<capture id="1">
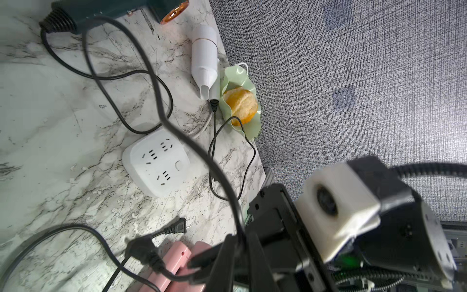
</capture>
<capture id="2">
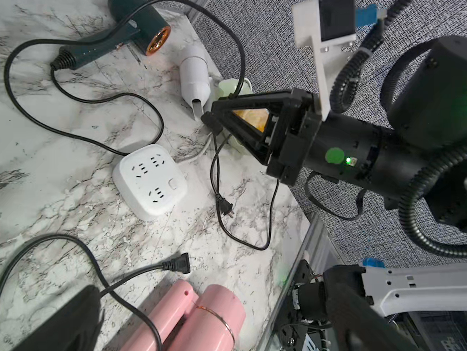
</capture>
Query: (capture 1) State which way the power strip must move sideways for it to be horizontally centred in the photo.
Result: right
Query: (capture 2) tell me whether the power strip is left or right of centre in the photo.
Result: left
